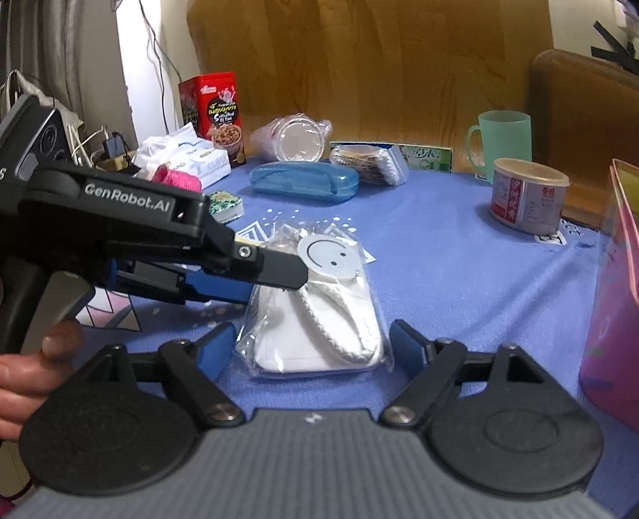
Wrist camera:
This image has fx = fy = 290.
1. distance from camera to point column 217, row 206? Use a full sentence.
Relative to the camera, point column 217, row 206 sits at a depth of 11.6 inches.
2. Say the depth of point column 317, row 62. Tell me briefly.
Point column 317, row 62 is at a depth of 19.4 inches.
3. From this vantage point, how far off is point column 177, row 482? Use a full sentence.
Along the camera's viewing axis, point column 177, row 482 is 1.4 inches out.
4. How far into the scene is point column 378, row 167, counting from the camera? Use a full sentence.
Along the camera's viewing axis, point column 378, row 167 is 12.7 inches out.
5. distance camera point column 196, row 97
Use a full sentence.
The distance between the camera and point column 196, row 97 comes out to 17.6 inches.
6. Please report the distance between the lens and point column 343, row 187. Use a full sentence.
Point column 343, row 187 appears at a camera distance of 12.3 inches.
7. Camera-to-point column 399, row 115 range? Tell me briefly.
Point column 399, row 115 is at a depth of 18.7 inches.
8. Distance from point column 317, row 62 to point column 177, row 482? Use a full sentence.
Point column 177, row 482 and point column 317, row 62 sit about 24.3 inches from each other.
